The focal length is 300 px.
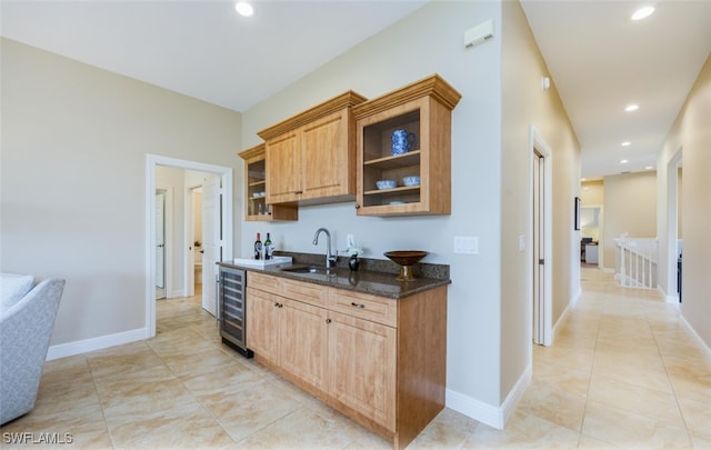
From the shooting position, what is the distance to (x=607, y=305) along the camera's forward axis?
493 centimetres

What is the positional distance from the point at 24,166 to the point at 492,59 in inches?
158

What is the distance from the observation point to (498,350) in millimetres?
1899

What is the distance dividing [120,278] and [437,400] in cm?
338

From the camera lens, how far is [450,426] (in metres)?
1.91

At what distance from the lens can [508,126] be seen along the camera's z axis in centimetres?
203

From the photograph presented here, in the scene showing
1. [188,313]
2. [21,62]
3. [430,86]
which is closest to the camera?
[430,86]

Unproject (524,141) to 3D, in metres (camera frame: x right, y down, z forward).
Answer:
(1.31, -0.64, 2.35)

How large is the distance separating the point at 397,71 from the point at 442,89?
74 centimetres

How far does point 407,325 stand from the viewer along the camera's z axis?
1721 millimetres

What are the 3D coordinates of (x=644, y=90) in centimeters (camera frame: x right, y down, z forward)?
(343, -159, 362)

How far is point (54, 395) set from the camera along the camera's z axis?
7.34 ft

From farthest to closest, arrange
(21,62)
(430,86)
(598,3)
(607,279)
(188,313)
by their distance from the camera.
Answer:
(607,279), (188,313), (21,62), (598,3), (430,86)

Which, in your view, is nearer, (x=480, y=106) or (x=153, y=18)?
(x=480, y=106)

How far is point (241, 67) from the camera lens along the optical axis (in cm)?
320

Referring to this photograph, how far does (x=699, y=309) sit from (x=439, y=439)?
3.54 m

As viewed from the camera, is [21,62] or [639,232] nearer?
[21,62]

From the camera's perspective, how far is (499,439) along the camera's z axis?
1.79 meters

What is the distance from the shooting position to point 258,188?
359 cm

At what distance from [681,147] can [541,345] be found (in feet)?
11.1

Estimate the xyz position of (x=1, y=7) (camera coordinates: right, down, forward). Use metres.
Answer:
(-2.73, -1.68, 2.36)

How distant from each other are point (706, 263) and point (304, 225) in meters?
4.03
